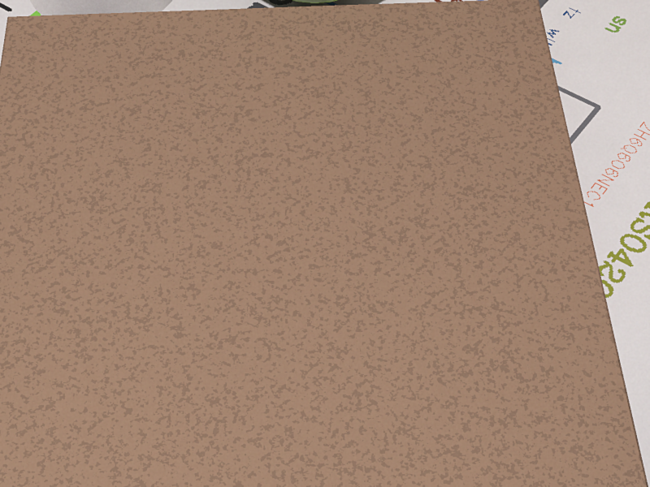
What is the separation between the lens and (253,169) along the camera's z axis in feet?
1.572

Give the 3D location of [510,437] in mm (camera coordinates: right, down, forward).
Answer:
(57, 60, 409)

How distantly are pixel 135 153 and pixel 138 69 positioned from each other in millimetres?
44

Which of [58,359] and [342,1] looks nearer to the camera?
[58,359]

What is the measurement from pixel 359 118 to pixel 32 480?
18.3 cm

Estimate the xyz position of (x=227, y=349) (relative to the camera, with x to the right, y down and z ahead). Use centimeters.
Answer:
(-3.2, 3.4, 43.0)

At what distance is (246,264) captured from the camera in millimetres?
452

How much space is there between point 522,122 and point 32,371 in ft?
0.658

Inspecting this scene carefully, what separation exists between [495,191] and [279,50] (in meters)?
0.107

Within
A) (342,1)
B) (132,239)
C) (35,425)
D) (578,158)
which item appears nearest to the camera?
(35,425)

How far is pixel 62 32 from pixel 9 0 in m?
0.067

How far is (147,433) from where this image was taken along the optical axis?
1.346ft

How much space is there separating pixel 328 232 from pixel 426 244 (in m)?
0.034

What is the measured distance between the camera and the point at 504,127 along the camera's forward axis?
0.492m

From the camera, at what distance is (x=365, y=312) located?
43.9 centimetres

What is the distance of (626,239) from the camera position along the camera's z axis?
19.43 inches

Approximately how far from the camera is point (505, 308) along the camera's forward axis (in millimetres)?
440

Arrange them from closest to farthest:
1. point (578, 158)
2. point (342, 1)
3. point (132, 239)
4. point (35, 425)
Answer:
point (35, 425), point (132, 239), point (578, 158), point (342, 1)

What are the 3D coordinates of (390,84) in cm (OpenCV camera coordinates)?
(2.5, -6.1, 50.6)

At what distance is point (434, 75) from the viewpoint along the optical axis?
50.9 centimetres

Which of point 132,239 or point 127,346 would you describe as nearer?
point 127,346

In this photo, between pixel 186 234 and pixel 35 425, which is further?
pixel 186 234

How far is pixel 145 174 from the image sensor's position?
0.477 m
